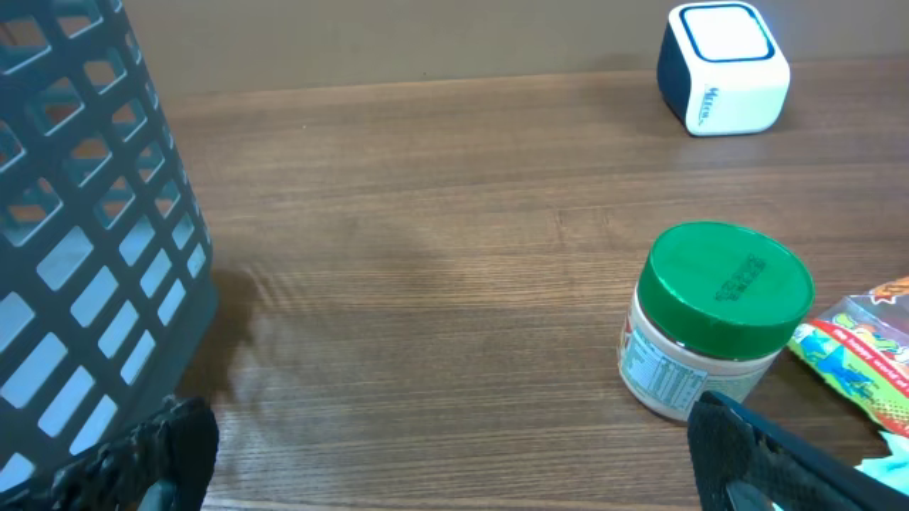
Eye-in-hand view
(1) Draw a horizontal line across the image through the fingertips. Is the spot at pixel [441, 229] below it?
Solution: No.
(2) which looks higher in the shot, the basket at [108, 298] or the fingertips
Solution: In the shot, the basket at [108, 298] appears higher than the fingertips.
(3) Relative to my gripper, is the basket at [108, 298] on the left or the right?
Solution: It's left for the basket at [108, 298].
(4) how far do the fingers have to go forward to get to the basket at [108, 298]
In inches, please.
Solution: The basket at [108, 298]: 4 in.
